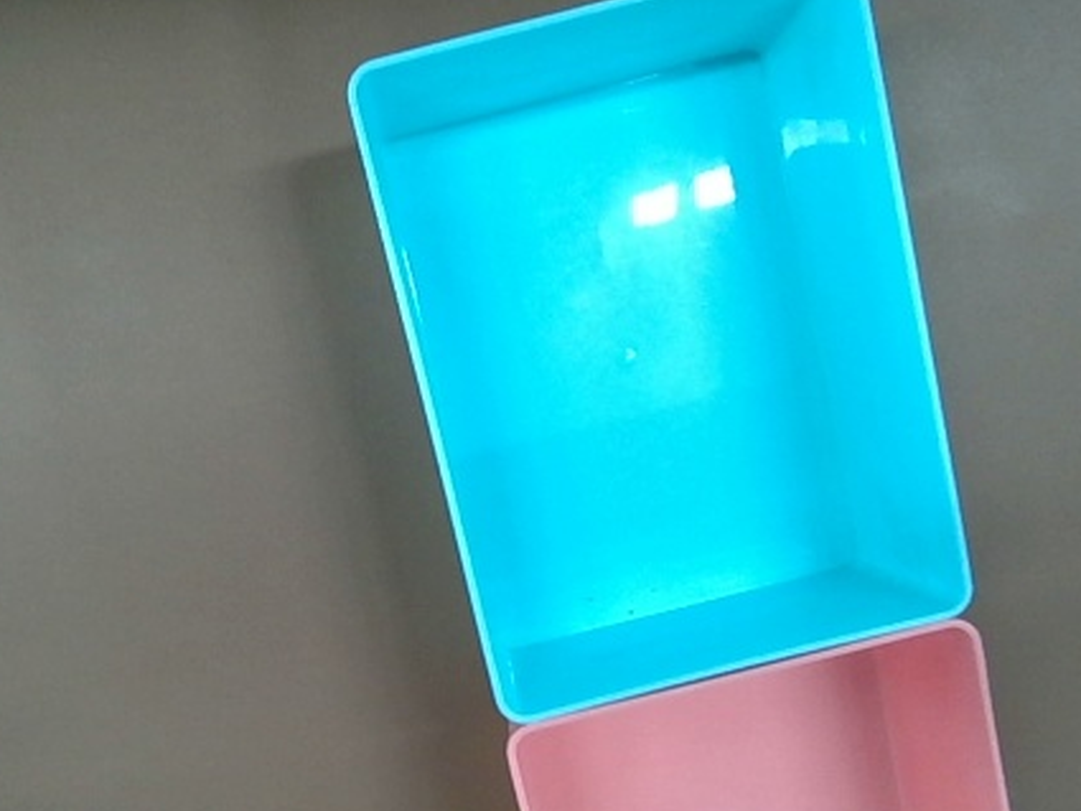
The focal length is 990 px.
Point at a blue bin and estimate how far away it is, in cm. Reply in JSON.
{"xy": [639, 191], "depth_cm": 55.4}
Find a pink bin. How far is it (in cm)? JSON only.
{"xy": [825, 789], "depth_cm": 59.8}
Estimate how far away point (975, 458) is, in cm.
57.3
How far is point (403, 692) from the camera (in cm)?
58.3
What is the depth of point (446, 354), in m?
0.56
